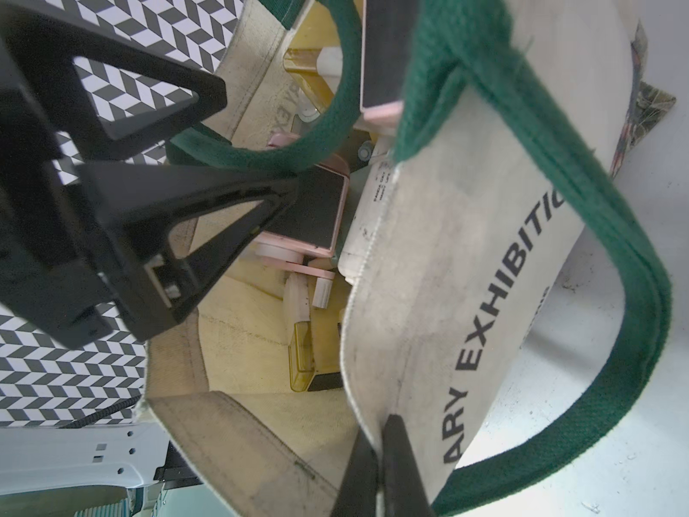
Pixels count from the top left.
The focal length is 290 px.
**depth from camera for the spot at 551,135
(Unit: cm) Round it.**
approx. 7 cm

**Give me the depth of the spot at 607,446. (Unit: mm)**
approx. 169 mm

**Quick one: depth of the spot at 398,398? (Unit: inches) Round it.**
approx. 3 in

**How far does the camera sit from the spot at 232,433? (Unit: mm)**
approx. 132 mm

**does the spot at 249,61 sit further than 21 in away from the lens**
no

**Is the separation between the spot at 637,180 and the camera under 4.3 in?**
no

